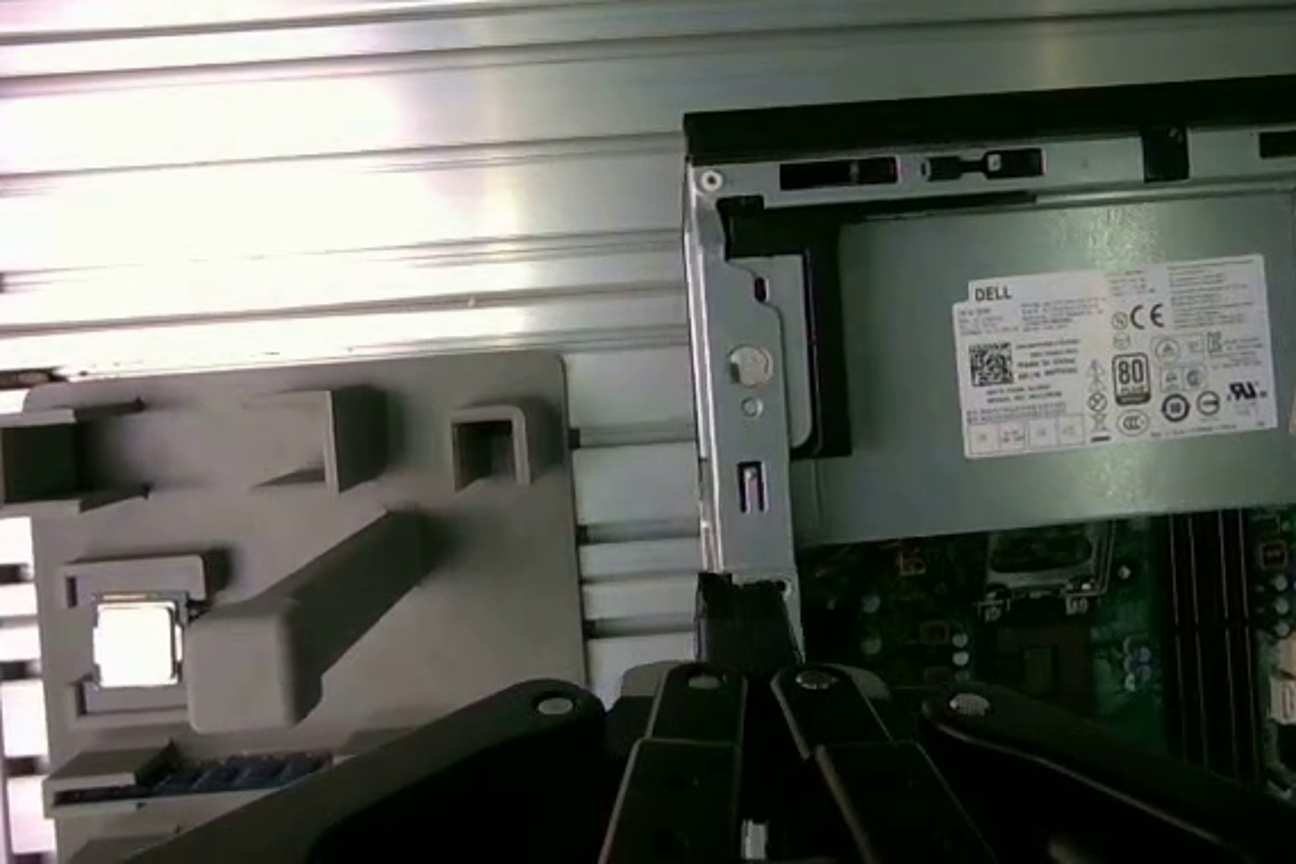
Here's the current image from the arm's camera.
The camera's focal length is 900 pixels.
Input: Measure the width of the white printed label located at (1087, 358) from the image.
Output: About 41 mm.
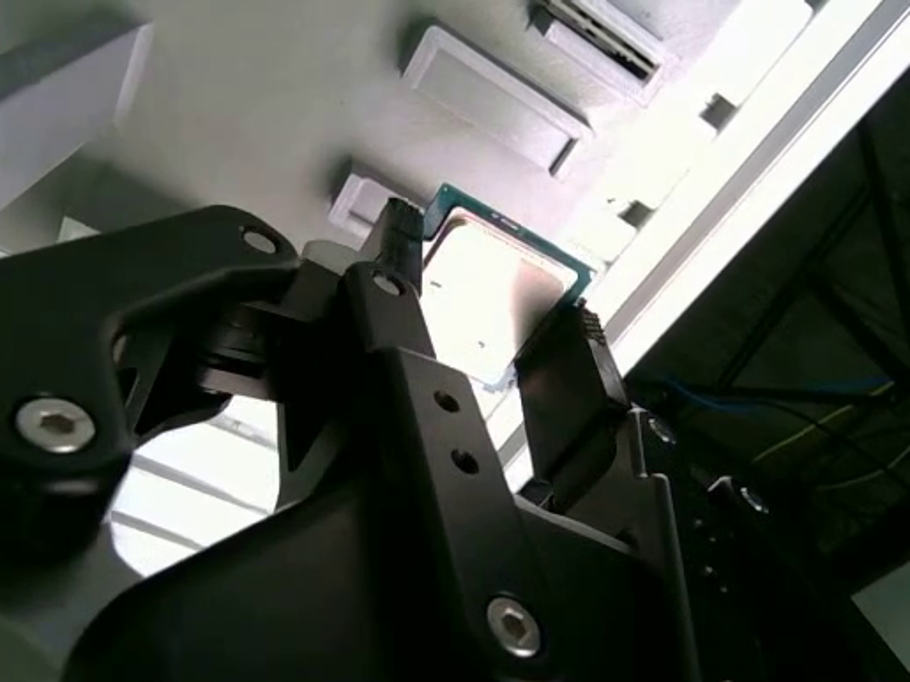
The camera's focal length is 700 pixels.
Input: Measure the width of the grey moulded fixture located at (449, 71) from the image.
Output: About 18 mm.
